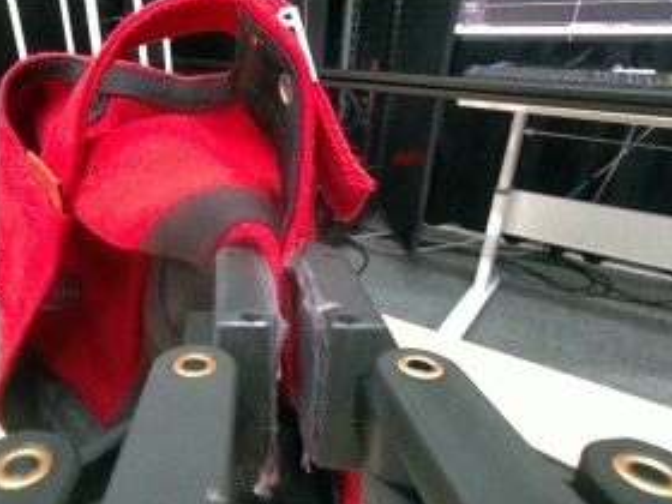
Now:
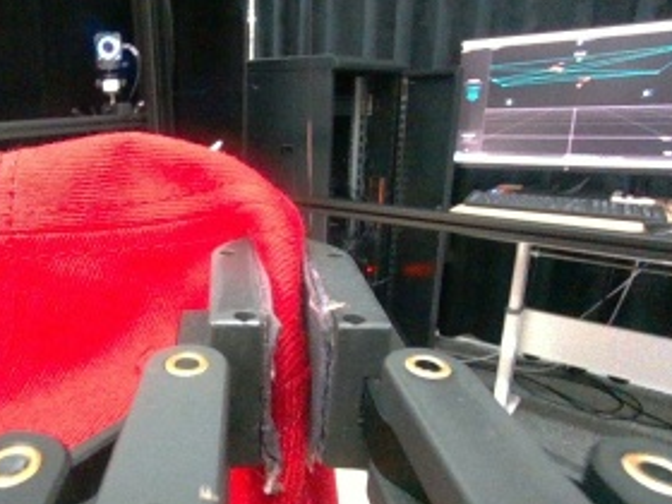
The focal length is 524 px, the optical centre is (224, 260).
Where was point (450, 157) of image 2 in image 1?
[450, 25]
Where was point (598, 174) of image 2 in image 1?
[602, 43]
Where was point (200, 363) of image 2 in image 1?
on the gripper
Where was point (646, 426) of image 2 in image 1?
[616, 300]
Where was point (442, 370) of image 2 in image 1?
on the gripper
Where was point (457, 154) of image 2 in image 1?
[458, 25]
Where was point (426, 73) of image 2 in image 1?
out of view
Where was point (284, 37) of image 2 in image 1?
out of view
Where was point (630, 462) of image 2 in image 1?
on the gripper
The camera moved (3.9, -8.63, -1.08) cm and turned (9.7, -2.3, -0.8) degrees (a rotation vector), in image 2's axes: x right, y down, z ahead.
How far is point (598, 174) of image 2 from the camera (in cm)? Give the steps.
Same point in image 1: (602, 43)
Lens distortion: small
With the camera's turn undone = (602, 43) rotated by (-9.7, 2.3, 0.8) degrees = (616, 141)
Parallax in y = 141 - 174 = -33 px
Pixels from centre = 141 - 260 = -119 px
Depth = (focal length · move down - pixels from centre · move ahead) / parallax = (524 · (-8.63) - (-119) · (-1.08)) / (-33) = (-4522.12 - 128.52) / (-33) = -4650.64 / (-33) = 140.9 cm
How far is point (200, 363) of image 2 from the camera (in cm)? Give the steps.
Same point in image 1: it moves with the camera, so can't triangulate
Depth ≈ 7.4 cm
